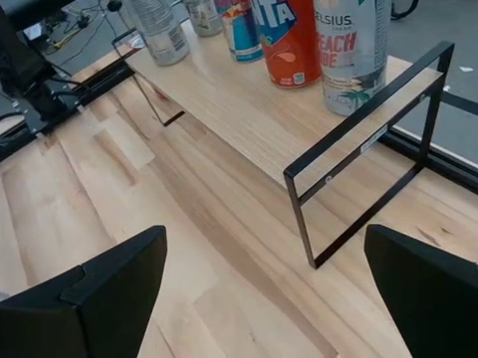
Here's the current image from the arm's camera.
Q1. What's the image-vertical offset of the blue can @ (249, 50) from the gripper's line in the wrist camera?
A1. To bring the jaws onto the blue can @ (249, 50) vertically in the wrist view, the gripper should travel 3 inches up.

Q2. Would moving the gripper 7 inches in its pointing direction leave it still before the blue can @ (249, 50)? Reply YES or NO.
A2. YES.

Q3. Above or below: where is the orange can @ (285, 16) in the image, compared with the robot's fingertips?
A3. In the image, the orange can @ (285, 16) is above the robot's fingertips.

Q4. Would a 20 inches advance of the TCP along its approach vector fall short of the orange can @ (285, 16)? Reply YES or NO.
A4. NO.

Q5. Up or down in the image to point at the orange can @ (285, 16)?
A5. As shown by the wrist cam, the gripper reaches the orange can @ (285, 16) in aim by moving up.

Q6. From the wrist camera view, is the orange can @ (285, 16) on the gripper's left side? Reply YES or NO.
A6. NO.

